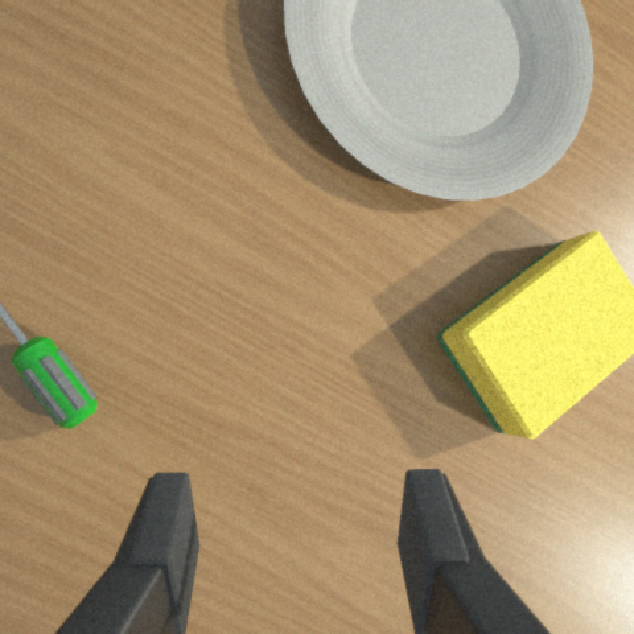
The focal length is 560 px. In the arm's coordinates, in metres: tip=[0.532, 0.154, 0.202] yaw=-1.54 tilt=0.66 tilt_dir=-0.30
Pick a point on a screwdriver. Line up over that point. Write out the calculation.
Screwdriver: pixel (33, 354)
Where the gripper would land if lowered vertically: (213, 426)
Gap right in the picture: about -0.075 m
Gap up in the picture: about 0.033 m
Picture right, in the arm's axes = (cos(yaw), sin(yaw)) = (cos(-1.54), sin(-1.54)) = (0.031, -1.000)
Picture up, in the arm's axes = (-sin(yaw), cos(yaw)) = (1.000, 0.031)
Move = gap right * picture right + gap up * picture up = -0.075 * (0.031, -1.000) + 0.033 * (1.000, 0.031) = (0.031, 0.076) m
Target = tip + move = (0.532, 0.154) + (0.031, 0.076) = (0.563, 0.230) m
Length of the move = sqrt(0.031^2 + 0.076^2) = 0.082 m
Lined up already (within 0.02 m)? 0.082 >= 0.02, so no
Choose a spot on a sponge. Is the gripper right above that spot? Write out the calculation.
Sponge: pixel (548, 336)
Where the gripper would land if lowered vertically: (213, 426)
Gap right in the picture: about 0.161 m
Gap up in the picture: about 0.039 m
Picture right, in the arm's axes = (cos(yaw), sin(yaw)) = (cos(-1.54), sin(-1.54)) = (0.031, -1.000)
Picture up, in the arm's axes = (-sin(yaw), cos(yaw)) = (1.000, 0.031)
Move = gap right * picture right + gap up * picture up = 0.161 * (0.031, -1.000) + 0.039 * (1.000, 0.031) = (0.044, -0.160) m
Target = tip + move = (0.532, 0.154) + (0.044, -0.160) = (0.576, -0.006) m
Length of the move = sqrt(0.044^2 + (-0.160)^2) = 0.166 m
Lined up (within 0.02 m)? 0.166 >= 0.02, so no
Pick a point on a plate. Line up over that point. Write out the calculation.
Plate: pixel (447, 86)
Where the gripper would land if lowered vertically: (213, 426)
Gap right in the picture: about 0.126 m
Gap up in the picture: about 0.175 m
Picture right, in the arm's axes = (cos(yaw), sin(yaw)) = (cos(-1.54), sin(-1.54)) = (0.031, -1.000)
Picture up, in the arm's axes = (-sin(yaw), cos(yaw)) = (1.000, 0.031)
Move = gap right * picture right + gap up * picture up = 0.126 * (0.031, -1.000) + 0.175 * (1.000, 0.031) = (0.179, -0.121) m
Target = tip + move = (0.532, 0.154) + (0.179, -0.121) = (0.711, 0.033) m
Length of the move = sqrt(0.179^2 + (-0.121)^2) = 0.216 m
Lined up already (within 0.02 m)? 0.216 >= 0.02, so no
